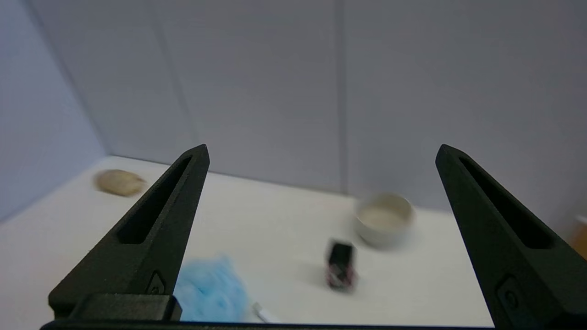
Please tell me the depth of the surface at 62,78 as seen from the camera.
0.80 meters
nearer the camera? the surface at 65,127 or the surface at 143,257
The surface at 143,257
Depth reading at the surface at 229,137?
0.73 meters
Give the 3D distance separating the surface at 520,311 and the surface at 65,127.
1.04 meters
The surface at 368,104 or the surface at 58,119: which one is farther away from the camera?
The surface at 58,119
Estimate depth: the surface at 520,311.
0.08 meters
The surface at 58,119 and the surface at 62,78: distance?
0.11 meters
